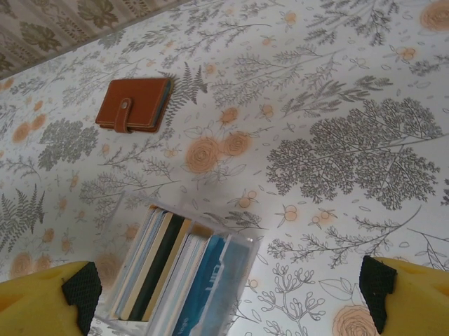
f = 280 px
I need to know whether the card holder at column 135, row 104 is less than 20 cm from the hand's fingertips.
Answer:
No
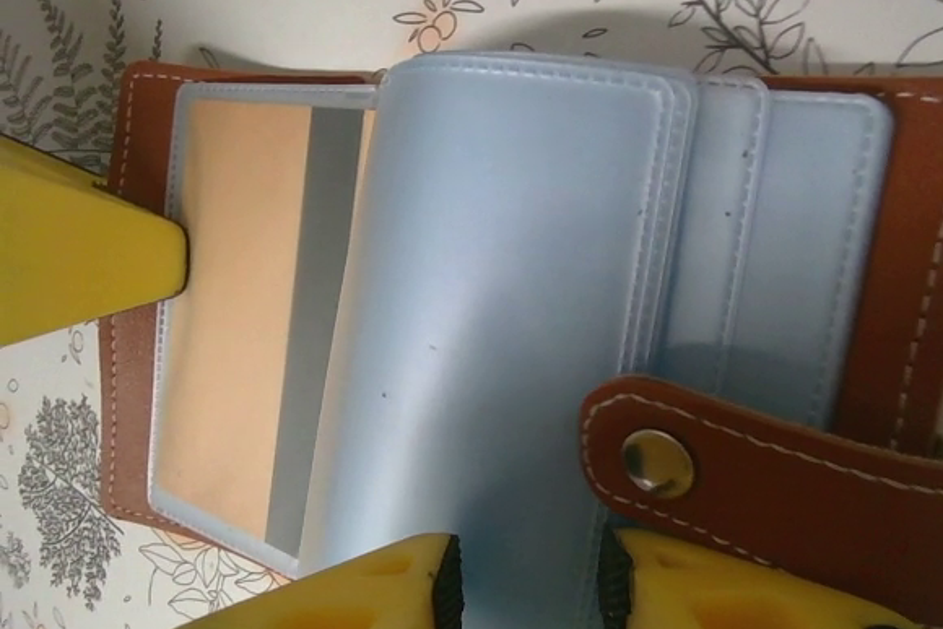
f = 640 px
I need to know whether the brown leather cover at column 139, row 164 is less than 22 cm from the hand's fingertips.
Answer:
Yes
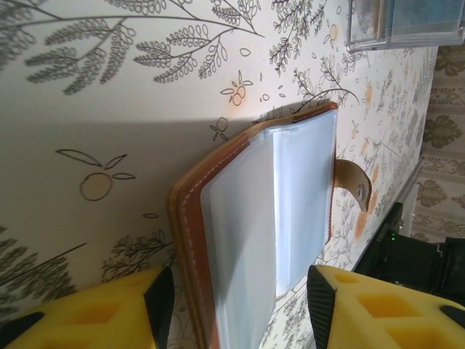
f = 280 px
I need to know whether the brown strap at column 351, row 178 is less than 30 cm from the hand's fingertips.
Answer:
Yes
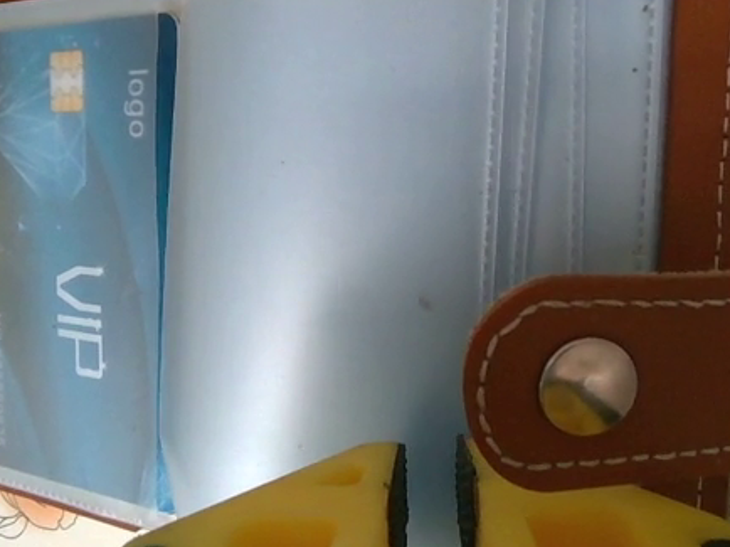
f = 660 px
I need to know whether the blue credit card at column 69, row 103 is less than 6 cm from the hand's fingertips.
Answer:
No
